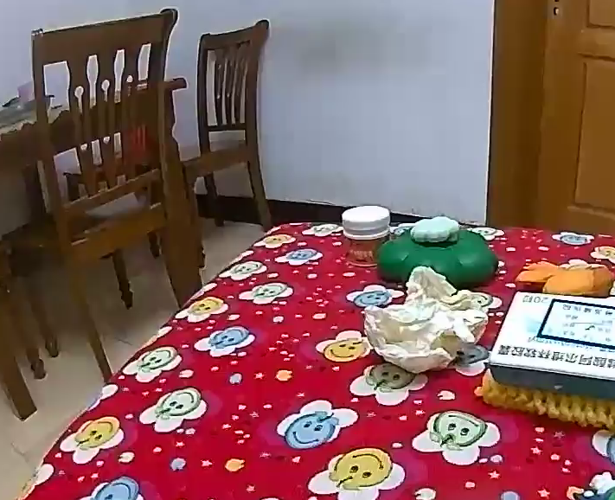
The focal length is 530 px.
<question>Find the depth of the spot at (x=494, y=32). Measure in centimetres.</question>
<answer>Roughly 154.2cm.</answer>
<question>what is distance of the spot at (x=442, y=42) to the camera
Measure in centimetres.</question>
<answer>Roughly 167.0cm.</answer>
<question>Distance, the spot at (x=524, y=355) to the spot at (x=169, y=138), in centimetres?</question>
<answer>Roughly 143.4cm.</answer>
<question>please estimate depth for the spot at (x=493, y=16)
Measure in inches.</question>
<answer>Roughly 60.2in.</answer>
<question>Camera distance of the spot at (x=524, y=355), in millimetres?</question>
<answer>Roughly 233mm.</answer>
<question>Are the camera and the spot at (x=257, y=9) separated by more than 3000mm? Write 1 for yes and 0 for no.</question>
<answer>0</answer>
